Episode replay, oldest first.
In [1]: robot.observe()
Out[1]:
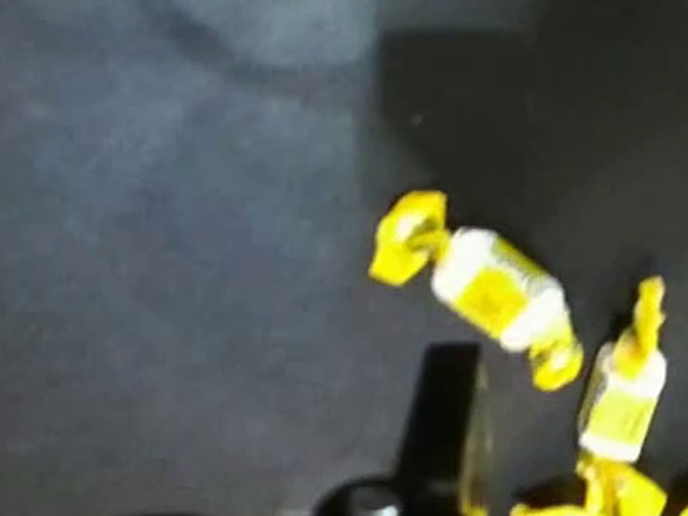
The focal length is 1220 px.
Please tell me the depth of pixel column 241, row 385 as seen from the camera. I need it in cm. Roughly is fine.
27
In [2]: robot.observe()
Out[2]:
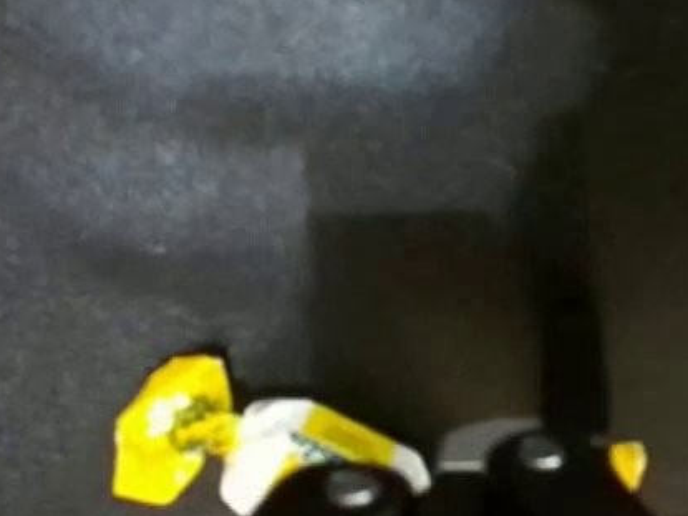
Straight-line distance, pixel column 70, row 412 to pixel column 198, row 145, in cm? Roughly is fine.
4
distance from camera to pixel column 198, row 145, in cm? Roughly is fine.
16
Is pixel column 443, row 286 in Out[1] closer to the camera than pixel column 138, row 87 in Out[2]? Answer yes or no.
no
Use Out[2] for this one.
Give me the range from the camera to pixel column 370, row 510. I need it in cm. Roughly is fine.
11
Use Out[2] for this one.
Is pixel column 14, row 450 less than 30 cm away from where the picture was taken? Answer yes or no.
yes
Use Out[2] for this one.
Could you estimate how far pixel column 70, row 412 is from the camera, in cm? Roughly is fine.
18
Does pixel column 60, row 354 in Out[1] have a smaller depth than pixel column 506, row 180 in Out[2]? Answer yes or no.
no
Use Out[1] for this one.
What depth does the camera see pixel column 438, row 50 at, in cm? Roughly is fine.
24
